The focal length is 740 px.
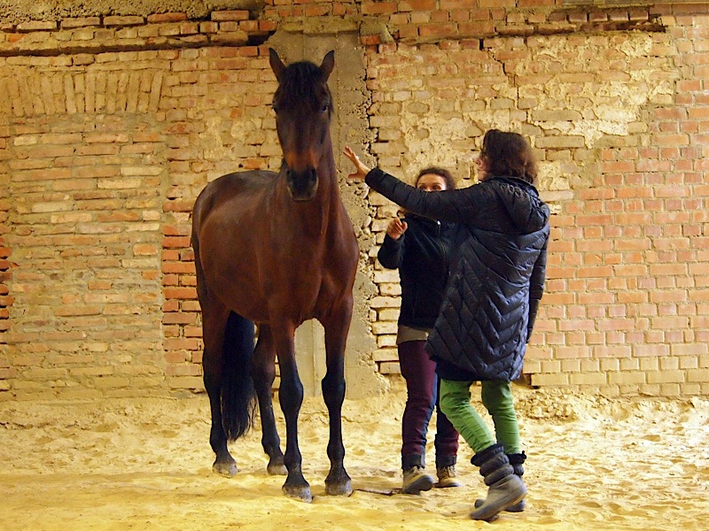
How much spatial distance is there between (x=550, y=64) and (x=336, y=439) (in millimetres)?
3649

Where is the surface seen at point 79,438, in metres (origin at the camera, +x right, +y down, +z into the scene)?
(-1.98, 1.24, 5.38)

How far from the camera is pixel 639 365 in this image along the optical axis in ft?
18.6

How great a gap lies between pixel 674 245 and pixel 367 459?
2971 millimetres

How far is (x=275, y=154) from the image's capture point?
19.4ft

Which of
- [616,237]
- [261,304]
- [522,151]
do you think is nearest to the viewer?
[522,151]

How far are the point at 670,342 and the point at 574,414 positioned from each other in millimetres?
972

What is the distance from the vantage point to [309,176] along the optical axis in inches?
125

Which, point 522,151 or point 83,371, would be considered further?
point 83,371

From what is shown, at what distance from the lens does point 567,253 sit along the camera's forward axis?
5.74 m

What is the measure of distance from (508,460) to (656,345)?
308cm

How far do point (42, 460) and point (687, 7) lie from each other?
5.74 metres

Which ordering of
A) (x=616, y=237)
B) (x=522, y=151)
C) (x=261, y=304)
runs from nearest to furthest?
1. (x=522, y=151)
2. (x=261, y=304)
3. (x=616, y=237)

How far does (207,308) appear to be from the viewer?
14.6 feet

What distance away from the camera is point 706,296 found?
567cm

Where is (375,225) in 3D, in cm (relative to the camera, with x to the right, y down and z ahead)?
(16, -32, 583)

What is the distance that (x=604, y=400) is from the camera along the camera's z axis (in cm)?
564

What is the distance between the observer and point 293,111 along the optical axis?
326cm

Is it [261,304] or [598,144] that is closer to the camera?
[261,304]

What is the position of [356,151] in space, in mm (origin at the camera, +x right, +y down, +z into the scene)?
(18, -901, 5872)

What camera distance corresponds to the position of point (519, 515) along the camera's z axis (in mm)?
3124

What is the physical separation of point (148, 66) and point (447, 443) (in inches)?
156

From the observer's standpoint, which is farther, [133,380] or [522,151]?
[133,380]
